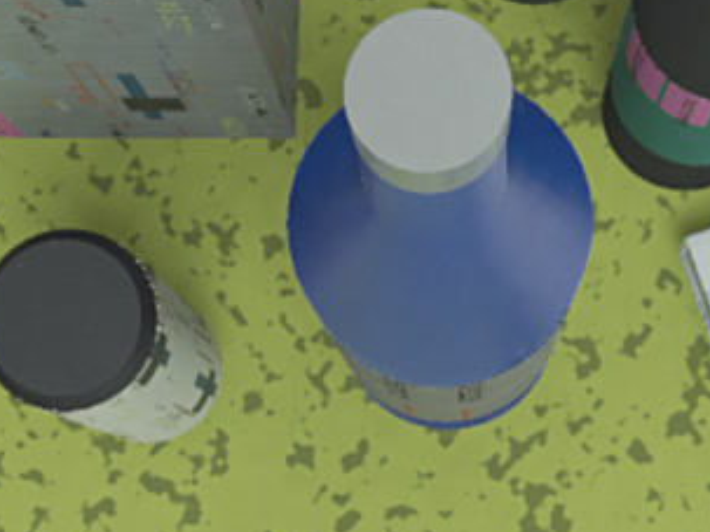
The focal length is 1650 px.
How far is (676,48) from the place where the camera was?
46.2 centimetres

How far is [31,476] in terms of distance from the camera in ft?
1.951

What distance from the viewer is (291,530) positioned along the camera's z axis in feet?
1.919

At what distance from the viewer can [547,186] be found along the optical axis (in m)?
0.381

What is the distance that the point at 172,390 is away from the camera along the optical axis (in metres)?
0.517

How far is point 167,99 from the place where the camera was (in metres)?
0.561
